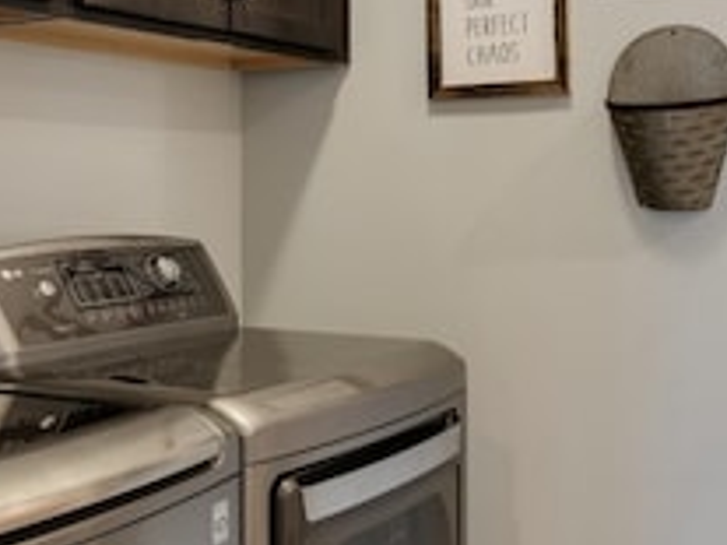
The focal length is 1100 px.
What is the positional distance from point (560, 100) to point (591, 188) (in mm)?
183

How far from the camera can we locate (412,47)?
2297 millimetres

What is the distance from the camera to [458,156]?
226cm

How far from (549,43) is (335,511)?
1042 mm

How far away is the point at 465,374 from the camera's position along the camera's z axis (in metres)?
2.11

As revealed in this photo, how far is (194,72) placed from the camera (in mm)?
2415

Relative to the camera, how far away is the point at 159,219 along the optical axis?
235 centimetres

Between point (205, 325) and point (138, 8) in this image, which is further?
point (205, 325)

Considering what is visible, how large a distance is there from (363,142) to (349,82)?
0.14m

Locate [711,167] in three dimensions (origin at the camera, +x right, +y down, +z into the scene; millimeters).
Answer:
(621, -191, 1963)

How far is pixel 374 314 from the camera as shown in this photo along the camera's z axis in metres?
2.38

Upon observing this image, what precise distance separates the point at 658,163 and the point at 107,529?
121cm

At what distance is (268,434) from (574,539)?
3.18 ft

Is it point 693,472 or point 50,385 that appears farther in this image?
point 693,472

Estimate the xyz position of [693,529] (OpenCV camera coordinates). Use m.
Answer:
(0.61, 0.47, 2.09)

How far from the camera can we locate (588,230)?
214 cm

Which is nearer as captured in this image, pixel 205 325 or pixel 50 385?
pixel 50 385

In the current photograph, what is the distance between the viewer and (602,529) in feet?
7.17

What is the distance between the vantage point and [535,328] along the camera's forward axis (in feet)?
7.27

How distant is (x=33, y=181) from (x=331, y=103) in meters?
0.68

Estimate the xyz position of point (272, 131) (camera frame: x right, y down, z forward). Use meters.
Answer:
(-0.21, -0.32, 2.50)
